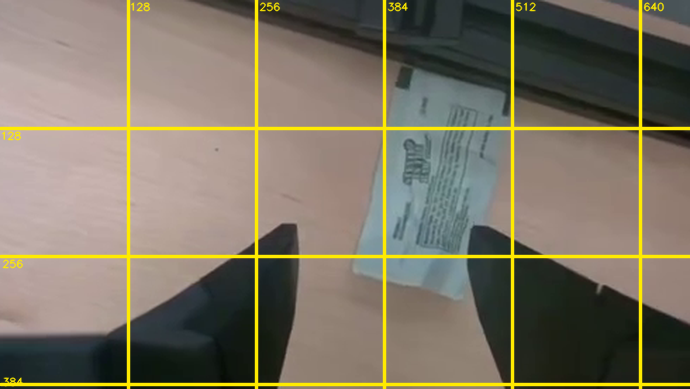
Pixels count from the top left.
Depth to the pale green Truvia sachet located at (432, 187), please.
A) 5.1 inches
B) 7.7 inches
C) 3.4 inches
A
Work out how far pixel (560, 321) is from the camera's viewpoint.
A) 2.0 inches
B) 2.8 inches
B
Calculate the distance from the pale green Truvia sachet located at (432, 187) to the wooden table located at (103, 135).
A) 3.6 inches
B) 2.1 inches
A
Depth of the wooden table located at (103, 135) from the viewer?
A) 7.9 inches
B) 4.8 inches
B
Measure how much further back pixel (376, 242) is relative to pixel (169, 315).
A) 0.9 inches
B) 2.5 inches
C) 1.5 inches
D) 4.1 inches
B
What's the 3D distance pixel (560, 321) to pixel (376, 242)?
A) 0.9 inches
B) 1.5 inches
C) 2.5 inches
C
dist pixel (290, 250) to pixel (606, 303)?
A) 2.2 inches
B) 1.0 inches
A
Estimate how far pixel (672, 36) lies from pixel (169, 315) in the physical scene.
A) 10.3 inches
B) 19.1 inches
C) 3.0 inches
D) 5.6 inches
D
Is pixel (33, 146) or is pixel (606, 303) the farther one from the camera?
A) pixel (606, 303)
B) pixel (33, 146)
B
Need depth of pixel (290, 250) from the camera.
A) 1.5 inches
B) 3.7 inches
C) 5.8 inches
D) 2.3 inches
B
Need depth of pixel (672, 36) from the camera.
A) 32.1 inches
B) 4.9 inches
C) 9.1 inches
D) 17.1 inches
B
